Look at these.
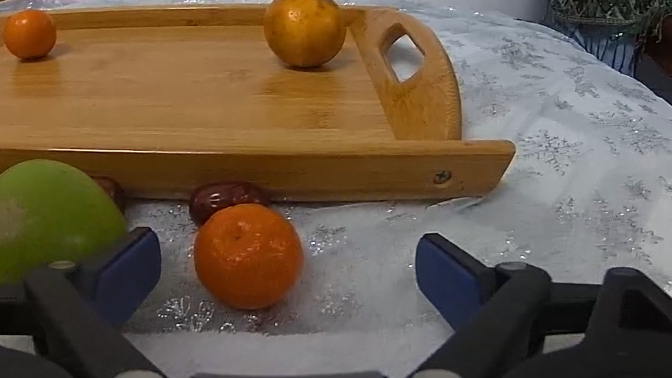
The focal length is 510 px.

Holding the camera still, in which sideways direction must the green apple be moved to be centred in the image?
right

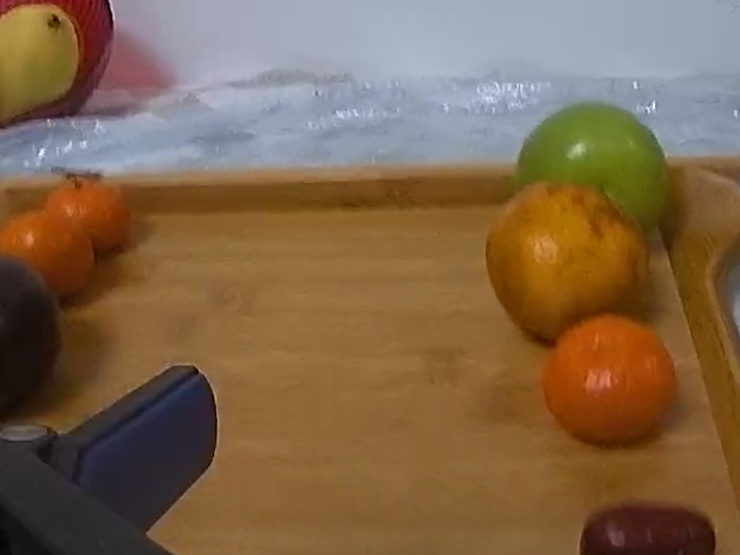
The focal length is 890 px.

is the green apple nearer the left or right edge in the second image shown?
right

